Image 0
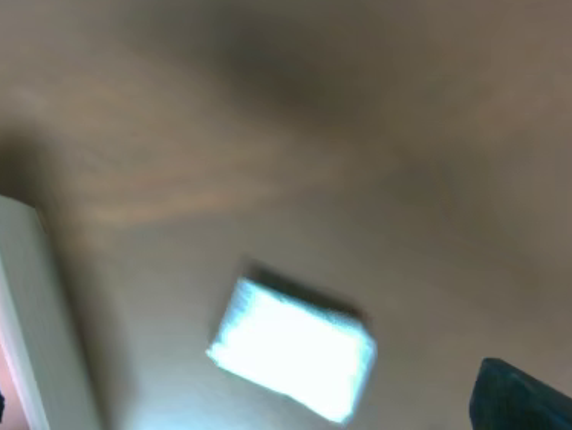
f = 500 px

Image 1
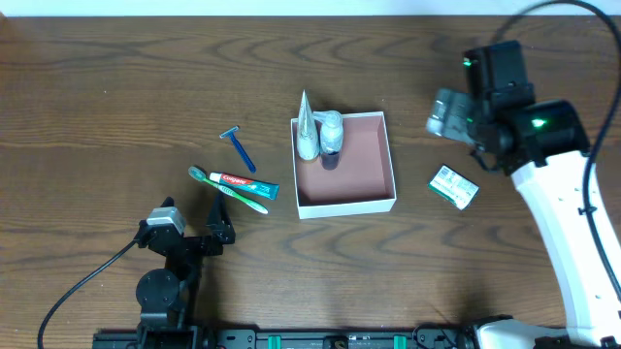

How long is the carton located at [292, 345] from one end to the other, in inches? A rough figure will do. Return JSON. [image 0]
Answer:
{"estimate_in": 4}
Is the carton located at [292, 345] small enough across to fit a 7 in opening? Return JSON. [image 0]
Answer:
{"estimate": true}
